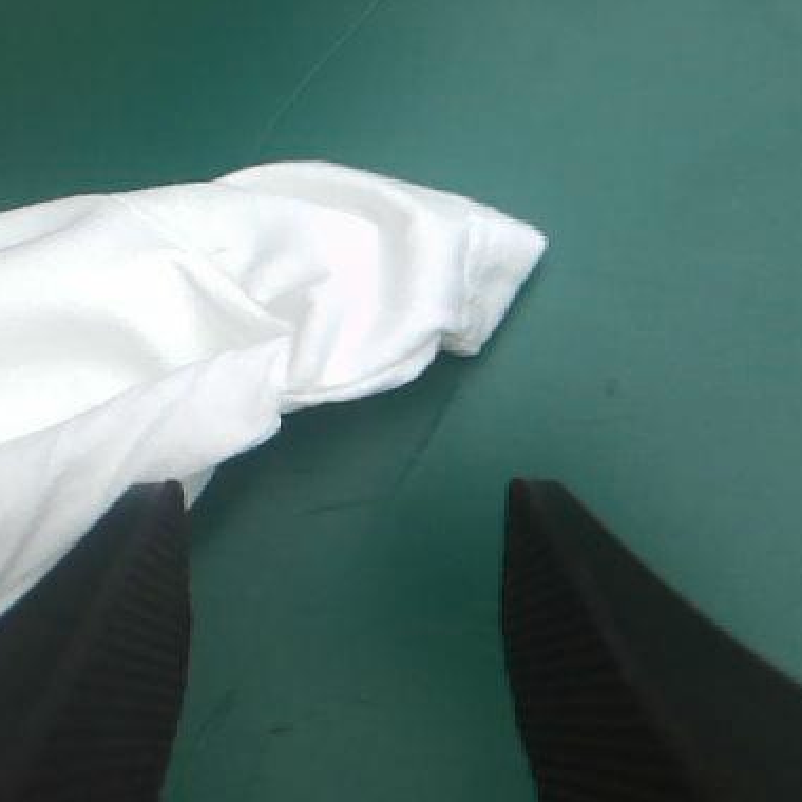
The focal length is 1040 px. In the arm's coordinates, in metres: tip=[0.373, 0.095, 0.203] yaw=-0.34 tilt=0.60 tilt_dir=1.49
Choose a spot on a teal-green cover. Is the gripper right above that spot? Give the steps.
Teal-green cover: pixel (705, 79)
Going straight down, the gripper lands at: (414, 536)
Error right in the image ~ 0.069 m
Error up in the image ~ 0.108 m
Image right, in the arm's axes = (cos(yaw), sin(yaw)) = (cos(-0.34), sin(-0.34)) = (0.943, -0.333)
Image up, in the arm's axes = (-sin(yaw), cos(yaw)) = (0.333, 0.943)
Move = error right * image right + error up * image up = 0.069 * (0.943, -0.333) + 0.108 * (0.333, 0.943) = (0.101, 0.079) m
New position = tip + move = (0.373, 0.095) + (0.101, 0.079) = (0.474, 0.174) m
Distance to move = sqrt(0.101**2 + 0.079**2) = 0.128 m
Lined up (within 0.02 m)? 0.128 >= 0.02, so no
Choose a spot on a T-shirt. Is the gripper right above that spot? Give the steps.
T-shirt: pixel (285, 279)
Going straight down, the gripper lands at: (414, 536)
Error right in the image ~ -0.025 m
Error up in the image ~ 0.054 m
Image right, in the arm's axes = (cos(yaw), sin(yaw)) = (cos(-0.34), sin(-0.34)) = (0.943, -0.333)
Image up, in the arm's axes = (-sin(yaw), cos(yaw)) = (0.333, 0.943)
Move = error right * image right + error up * image up = -0.025 * (0.943, -0.333) + 0.054 * (0.333, 0.943) = (-0.006, 0.059) m
New position = tip + move = (0.373, 0.095) + (-0.006, 0.059) = (0.367, 0.154) m
Distance to move = sqrt((-0.006)**2 + 0.059**2) = 0.059 m
Lined up (within 0.02 m)? 0.059 >= 0.02, so no
